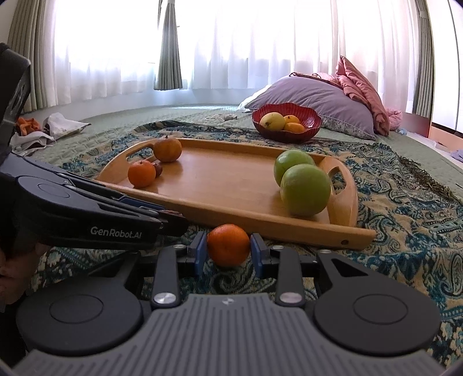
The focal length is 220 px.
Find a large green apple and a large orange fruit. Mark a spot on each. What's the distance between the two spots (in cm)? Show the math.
Large green apple: at (293, 157), depth: about 26.9 cm
Large orange fruit: at (229, 245), depth: about 13.3 cm
Offset in the image plane: about 11.1 cm
Depth offset = 26.9 - 13.3 = 13.6 cm
Distance = sqrt(offset in the image plane^2 + depth offset^2) = sqrt(11.1^2 + 13.6^2) = 17.6 cm
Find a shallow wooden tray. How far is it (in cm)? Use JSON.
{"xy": [217, 183], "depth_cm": 31.2}
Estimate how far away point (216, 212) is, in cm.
21.4
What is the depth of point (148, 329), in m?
0.042
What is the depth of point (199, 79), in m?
1.769
